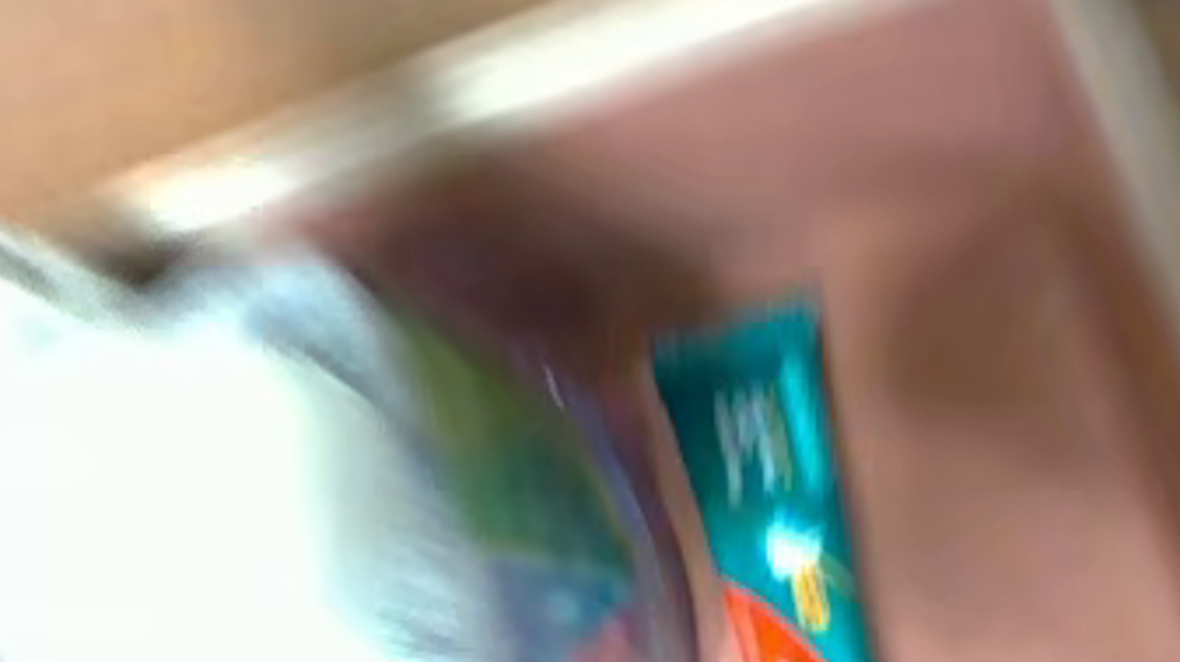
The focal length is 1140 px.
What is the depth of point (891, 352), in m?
0.22
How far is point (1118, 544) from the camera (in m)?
0.20
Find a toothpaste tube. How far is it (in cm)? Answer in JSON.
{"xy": [744, 373], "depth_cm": 22.9}
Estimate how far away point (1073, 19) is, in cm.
22.7
